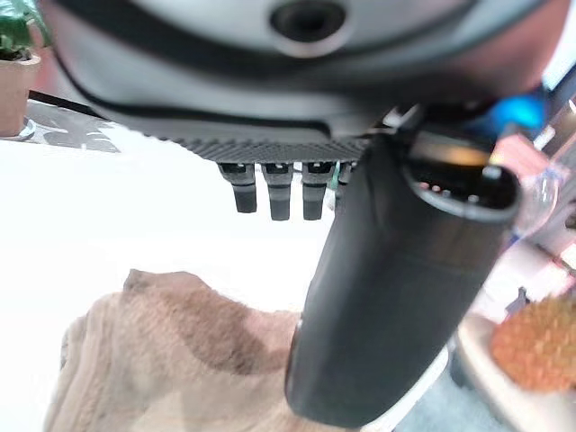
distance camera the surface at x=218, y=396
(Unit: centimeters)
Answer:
approx. 11.0 cm
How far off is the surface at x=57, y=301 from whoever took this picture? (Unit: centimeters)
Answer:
approx. 15.7 cm
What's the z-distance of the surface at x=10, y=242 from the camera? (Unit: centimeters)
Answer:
approx. 16.7 cm
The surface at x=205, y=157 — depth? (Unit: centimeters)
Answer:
approx. 8.1 cm
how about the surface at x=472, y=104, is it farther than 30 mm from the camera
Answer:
yes
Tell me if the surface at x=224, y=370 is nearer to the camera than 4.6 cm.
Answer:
no
